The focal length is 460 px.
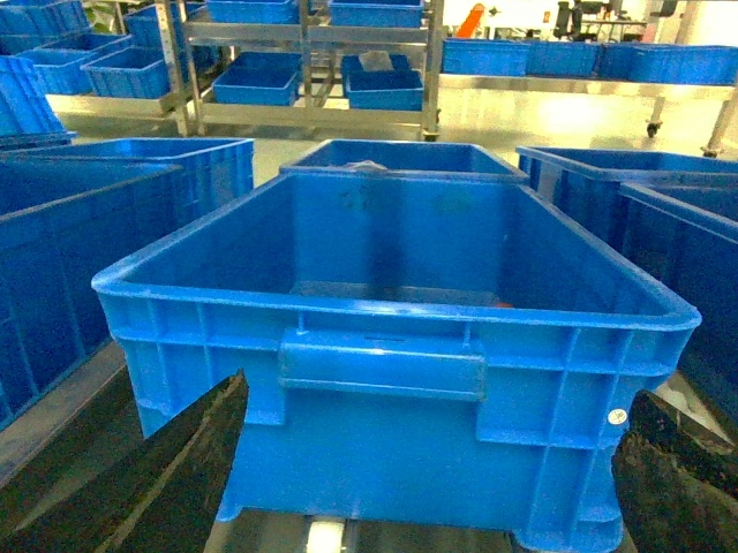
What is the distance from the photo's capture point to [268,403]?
25.8cm

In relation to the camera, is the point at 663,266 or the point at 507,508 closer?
the point at 507,508

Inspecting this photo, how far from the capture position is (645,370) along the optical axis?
231 mm

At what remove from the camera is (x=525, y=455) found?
264 mm

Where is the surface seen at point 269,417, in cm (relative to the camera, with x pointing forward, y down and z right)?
(25.8, 7.3, -6.0)

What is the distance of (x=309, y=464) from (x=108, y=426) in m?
0.227

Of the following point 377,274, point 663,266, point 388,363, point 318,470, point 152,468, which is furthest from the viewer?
point 377,274

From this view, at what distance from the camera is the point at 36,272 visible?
39.2 cm

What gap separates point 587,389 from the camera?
0.794 ft

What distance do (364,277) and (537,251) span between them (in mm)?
259

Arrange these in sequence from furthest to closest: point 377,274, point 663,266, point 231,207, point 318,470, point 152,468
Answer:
1. point 377,274
2. point 663,266
3. point 231,207
4. point 318,470
5. point 152,468

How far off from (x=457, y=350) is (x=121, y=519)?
179 millimetres

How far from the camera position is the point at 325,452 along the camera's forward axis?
0.884 feet

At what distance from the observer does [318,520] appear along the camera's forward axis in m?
0.298

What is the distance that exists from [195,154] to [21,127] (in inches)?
18.17

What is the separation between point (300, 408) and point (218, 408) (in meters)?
0.177

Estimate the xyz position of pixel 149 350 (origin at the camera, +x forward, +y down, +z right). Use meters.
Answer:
(0.253, 0.035, -0.125)

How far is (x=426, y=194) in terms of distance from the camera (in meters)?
0.616

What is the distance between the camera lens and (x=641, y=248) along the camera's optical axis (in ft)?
1.909

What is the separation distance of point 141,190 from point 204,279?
26.8 centimetres

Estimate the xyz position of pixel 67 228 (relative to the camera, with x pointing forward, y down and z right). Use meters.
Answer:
(0.428, -0.055, -0.288)

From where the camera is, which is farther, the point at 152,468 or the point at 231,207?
the point at 231,207

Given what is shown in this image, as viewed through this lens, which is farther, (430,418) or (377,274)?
(377,274)
